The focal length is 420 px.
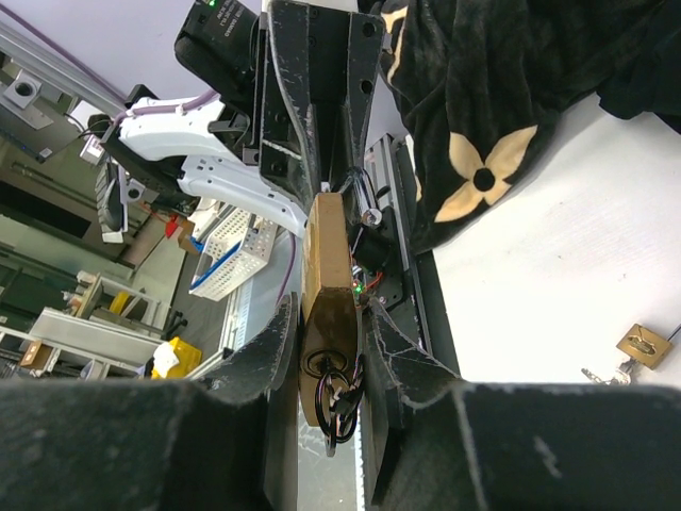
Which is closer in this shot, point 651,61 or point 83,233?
point 651,61

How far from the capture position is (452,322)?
1.675 feet

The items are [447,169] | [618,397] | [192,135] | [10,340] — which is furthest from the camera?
[10,340]

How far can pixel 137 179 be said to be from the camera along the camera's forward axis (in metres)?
0.55

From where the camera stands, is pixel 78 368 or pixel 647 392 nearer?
pixel 647 392

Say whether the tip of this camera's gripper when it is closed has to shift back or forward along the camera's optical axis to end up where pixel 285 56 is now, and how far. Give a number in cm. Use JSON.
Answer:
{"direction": "forward", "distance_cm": 6.7}

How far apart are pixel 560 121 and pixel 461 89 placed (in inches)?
5.76

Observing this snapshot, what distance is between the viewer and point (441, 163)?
529 mm

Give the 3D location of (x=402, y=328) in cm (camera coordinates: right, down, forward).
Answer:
(8.5, 9.8, 56.7)

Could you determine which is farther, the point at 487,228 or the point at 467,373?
the point at 487,228

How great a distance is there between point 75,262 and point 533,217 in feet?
20.53

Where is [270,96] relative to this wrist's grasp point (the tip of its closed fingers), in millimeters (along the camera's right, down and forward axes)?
(-38, -109, 89)

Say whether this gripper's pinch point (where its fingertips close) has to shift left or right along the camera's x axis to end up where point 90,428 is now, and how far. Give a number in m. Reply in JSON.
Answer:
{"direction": "left", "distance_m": 0.018}

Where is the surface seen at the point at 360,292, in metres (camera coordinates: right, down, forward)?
(0.031, 0.056, 0.659)

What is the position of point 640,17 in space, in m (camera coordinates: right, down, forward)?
(0.302, -0.241, 0.415)

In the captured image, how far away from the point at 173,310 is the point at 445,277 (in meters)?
4.23

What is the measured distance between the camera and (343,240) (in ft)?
0.41

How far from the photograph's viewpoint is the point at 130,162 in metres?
0.52

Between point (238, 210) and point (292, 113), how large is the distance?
95.5 centimetres

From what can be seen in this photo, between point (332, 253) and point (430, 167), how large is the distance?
45.4cm

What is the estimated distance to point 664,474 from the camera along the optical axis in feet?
0.10

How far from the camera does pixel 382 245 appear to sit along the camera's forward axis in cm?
63.7

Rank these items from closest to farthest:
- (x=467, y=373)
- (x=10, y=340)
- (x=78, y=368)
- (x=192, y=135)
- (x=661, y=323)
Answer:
(x=661, y=323)
(x=192, y=135)
(x=467, y=373)
(x=10, y=340)
(x=78, y=368)

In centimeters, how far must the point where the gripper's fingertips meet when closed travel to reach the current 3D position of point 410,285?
45.9

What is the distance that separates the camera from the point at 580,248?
16.73 inches

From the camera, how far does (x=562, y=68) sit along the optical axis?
0.46m

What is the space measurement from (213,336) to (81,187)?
3735 millimetres
